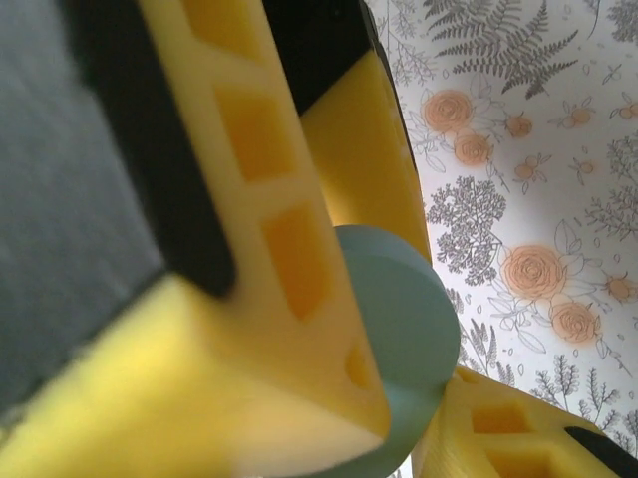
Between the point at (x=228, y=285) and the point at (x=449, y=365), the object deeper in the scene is the point at (x=449, y=365).
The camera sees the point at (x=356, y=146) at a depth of 0.105 meters.
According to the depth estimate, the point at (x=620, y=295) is 0.261 meters from the camera.
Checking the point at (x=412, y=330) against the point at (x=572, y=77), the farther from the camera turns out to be the point at (x=572, y=77).
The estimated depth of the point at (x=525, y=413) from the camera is 0.070 meters.
